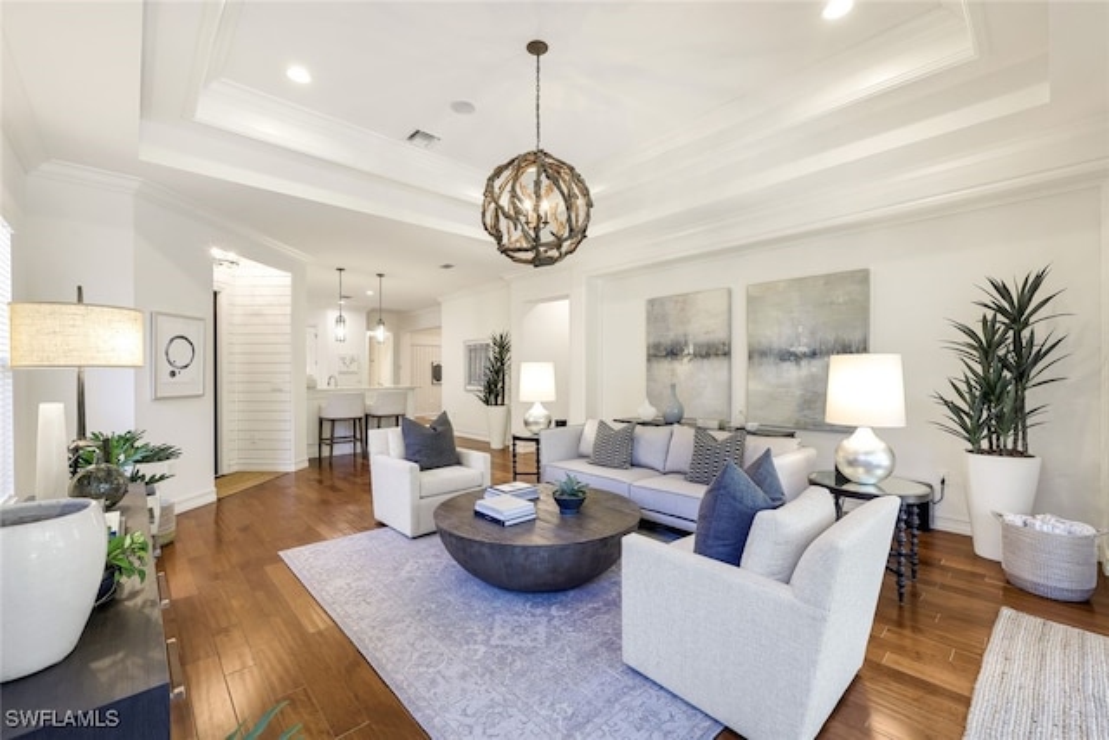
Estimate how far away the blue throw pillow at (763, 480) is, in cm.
223.2
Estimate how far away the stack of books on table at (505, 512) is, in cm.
290.0
